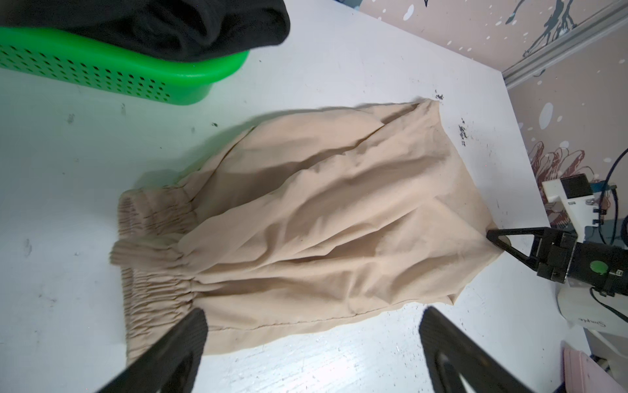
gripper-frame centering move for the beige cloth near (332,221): right by 2.4 centimeters, down by 4.9 centimeters
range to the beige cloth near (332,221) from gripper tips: 15.1 centimeters
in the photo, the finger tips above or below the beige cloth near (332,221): below
